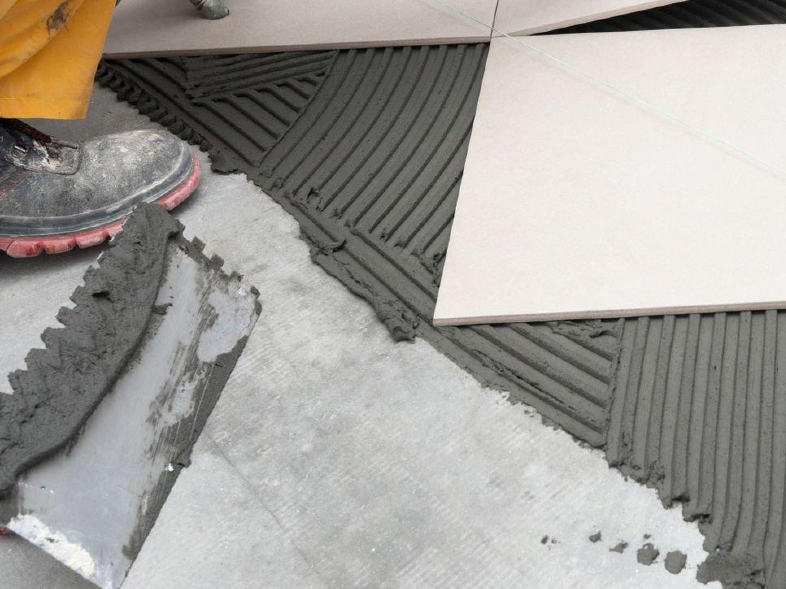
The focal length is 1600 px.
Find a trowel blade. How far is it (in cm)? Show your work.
Location: (136, 428)
Opposite edges: (60, 561), (226, 275)
Apparent size = sqrt((226 - 60)^2 + (561 - 275)^2) = 331 px
Physical size ≈ 24.1 cm
Depth = focal length * physical size / apparent size = 1600 * 24.1 / 331 = 116.5 cm
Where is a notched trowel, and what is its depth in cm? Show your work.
Location: (109, 401)
Opposite edges: (30, 538), (199, 245)
Apparent size = sqrt((199 - 30)^2 + (538 - 245)^2) = 338 px
Physical size ≈ 24.6 cm
Depth = focal length * physical size / apparent size = 1600 * 24.6 / 338 = 116.4 cm
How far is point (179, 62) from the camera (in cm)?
157.5
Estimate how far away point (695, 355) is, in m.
1.21
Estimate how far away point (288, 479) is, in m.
1.17
